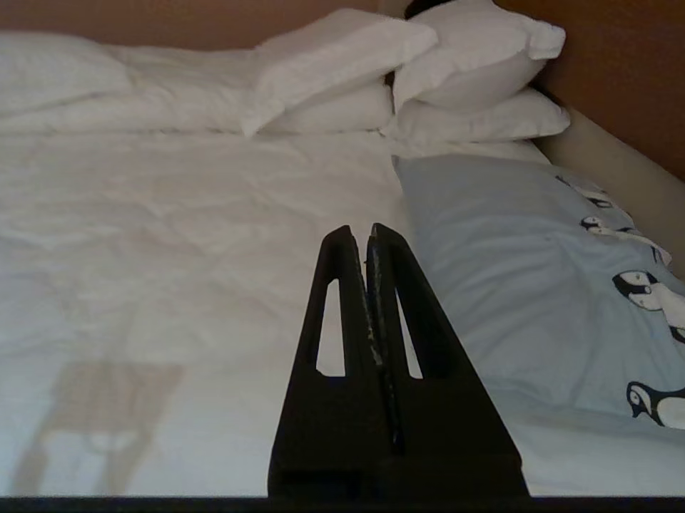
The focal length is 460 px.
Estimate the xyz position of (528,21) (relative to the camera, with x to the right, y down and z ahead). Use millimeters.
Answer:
(444, -562, 1100)

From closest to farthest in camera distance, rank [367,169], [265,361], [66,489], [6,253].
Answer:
[66,489], [265,361], [6,253], [367,169]

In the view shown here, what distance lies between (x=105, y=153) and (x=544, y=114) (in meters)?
1.117

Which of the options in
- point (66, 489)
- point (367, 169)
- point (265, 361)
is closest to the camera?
point (66, 489)

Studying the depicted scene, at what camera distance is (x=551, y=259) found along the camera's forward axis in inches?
18.70

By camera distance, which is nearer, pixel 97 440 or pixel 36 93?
pixel 97 440

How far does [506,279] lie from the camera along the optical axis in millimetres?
459

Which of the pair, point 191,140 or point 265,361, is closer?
point 265,361

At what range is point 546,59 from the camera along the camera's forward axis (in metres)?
1.116

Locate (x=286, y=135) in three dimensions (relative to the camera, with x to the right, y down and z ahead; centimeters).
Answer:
(-15.1, -32.3, 122.4)

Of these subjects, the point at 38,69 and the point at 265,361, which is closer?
the point at 265,361

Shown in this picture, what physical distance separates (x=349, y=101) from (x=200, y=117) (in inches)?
15.94

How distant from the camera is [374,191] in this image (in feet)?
3.178

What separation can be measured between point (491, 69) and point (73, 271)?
3.207 feet

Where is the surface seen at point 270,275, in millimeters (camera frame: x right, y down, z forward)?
(-114, 30, 715)

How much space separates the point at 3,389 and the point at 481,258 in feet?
1.849

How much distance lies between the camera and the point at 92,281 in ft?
2.284

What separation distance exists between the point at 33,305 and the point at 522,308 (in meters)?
0.649

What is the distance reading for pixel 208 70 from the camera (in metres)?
1.440

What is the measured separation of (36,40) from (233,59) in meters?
0.590

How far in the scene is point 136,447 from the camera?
18.72 inches

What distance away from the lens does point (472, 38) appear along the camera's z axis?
1.087m

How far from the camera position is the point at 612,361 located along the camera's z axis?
403mm
